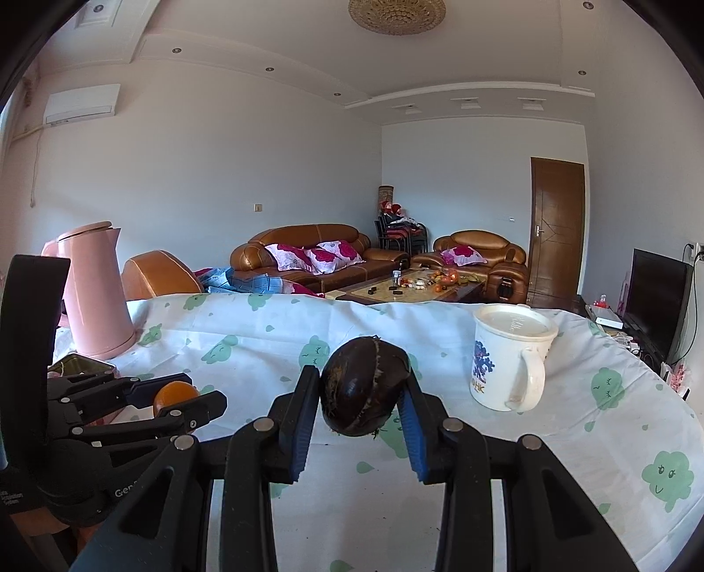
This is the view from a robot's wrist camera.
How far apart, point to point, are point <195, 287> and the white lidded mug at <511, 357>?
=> 137.1 centimeters
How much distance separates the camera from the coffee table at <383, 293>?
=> 180.2 centimeters
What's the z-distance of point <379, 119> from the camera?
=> 395.0 centimeters
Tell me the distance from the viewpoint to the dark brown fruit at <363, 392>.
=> 9.5 centimeters
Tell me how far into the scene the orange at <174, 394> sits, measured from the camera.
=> 14.0 centimeters
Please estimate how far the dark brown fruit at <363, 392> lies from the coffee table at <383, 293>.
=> 171.9 centimeters
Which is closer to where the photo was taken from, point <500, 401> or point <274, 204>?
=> Point <500, 401>
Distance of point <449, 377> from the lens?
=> 31.7 centimeters
